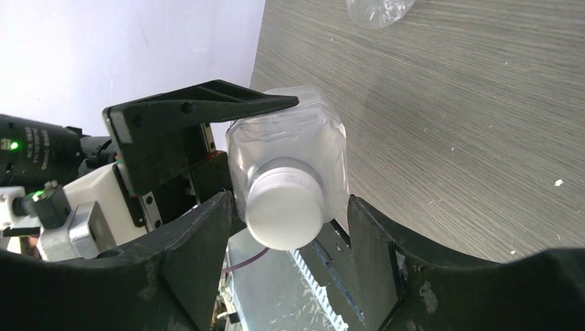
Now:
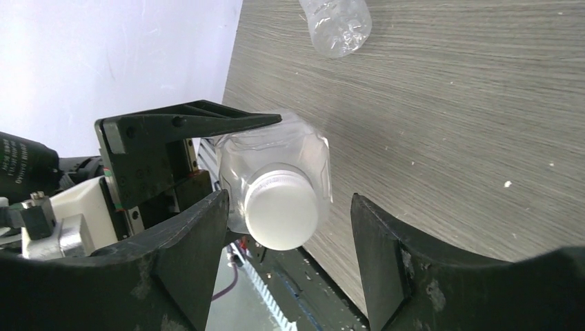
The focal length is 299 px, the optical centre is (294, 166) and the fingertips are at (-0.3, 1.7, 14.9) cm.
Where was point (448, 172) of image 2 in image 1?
[491, 162]
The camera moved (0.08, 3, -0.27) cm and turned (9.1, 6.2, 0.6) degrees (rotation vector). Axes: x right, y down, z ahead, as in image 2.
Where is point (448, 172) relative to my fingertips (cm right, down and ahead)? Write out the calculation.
Match in image 1: (491, 162)
Lens distortion: small
Corrected for the turn = (491, 162) rotated by (-9.1, -6.2, -0.6) degrees = (449, 207)
Shift in y = 207 − 172 = 35 px
Pixels from centre = 207 − 166 = 41 px
Depth = (focal length × move down − pixels from centre × move ahead) ÷ shift = (299 × 3 − 41 × (-0.27)) ÷ 35 = (897 − (-11.07)) ÷ 35 = 908.07 ÷ 35 = 25.9 cm
Right of the camera = (x − centre x) × depth ÷ focal length = (448 − 294) × 25.9 ÷ 299 = 13.3 cm
Down from the camera = (y − centre y) × depth ÷ focal length = (172 − 166) × 25.9 ÷ 299 = 0.5 cm
Offset = (right, down, depth) − fingertips = (13.3, 0.5, 25.9) − (-0.3, 1.7, 14.9) = (13.6, -1.2, 11.0) cm
Is that point where the fingertips would close? no
